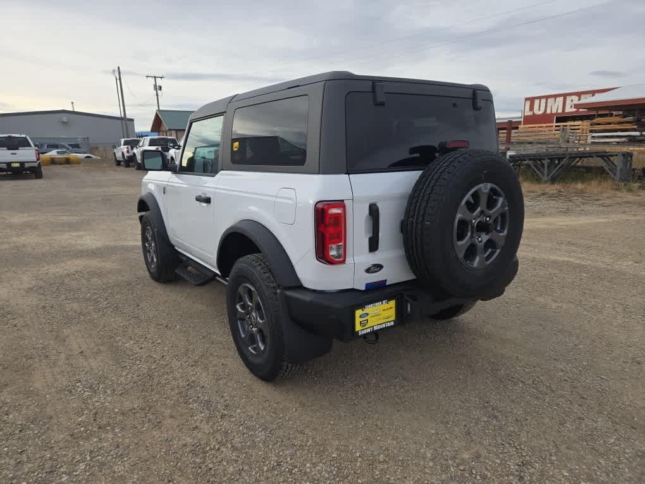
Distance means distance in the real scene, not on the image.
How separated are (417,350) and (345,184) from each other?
1.71 meters

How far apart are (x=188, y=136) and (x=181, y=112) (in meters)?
44.0

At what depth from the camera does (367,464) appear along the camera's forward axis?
2297 millimetres

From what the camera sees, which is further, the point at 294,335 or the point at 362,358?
the point at 362,358

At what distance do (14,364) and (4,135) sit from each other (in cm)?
1928

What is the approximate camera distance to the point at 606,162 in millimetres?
14336

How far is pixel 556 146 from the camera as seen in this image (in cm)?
1533

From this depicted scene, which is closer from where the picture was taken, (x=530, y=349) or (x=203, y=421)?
(x=203, y=421)

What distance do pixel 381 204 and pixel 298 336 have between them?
96 centimetres

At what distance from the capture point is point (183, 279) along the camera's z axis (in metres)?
5.32

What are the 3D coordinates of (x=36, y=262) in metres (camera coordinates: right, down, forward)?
(-4.02, 0.28, 6.12)

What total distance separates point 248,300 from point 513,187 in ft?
6.26

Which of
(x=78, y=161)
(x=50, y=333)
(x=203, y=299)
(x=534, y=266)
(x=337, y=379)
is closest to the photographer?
(x=337, y=379)

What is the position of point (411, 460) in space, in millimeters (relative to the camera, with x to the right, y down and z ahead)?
(472, 1160, 2316)

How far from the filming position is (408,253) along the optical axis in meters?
2.58

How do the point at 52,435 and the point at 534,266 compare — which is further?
the point at 534,266

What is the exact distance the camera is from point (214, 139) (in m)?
3.72

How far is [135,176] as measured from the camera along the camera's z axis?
20703 mm

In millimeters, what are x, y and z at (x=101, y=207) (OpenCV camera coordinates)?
(-5744, -904, 11328)

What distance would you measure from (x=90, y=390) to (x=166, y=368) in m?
0.51

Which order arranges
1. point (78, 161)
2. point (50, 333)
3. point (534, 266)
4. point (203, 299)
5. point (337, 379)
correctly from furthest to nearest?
point (78, 161) > point (534, 266) > point (203, 299) > point (50, 333) > point (337, 379)

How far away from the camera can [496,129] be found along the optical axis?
338cm

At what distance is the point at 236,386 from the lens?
9.91 feet
